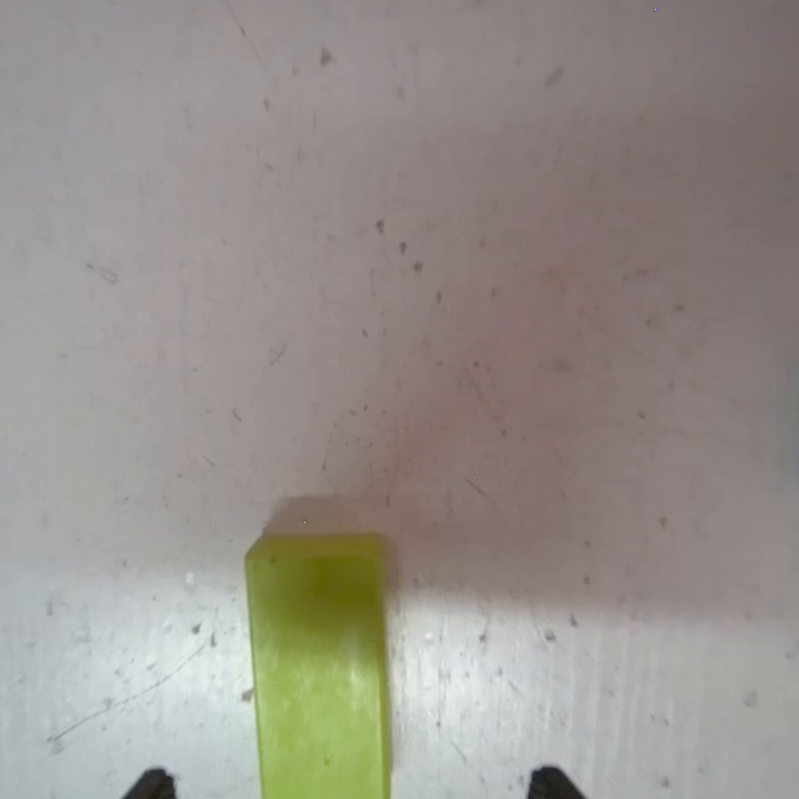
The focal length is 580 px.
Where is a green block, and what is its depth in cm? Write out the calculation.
Position in the image: (313, 576)
Edges: (255, 681), (386, 678)
Size in pixels = √((386 − 255)² + (681 − 678)²) = 131 px
Real size ≈ 3.0 cm
Distance = focal length × real size ÷ size in pixels = 580 × 3.0 ÷ 131 = 13.3 cm
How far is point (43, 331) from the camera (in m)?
0.134
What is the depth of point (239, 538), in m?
0.140
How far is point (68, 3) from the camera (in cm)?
12.2
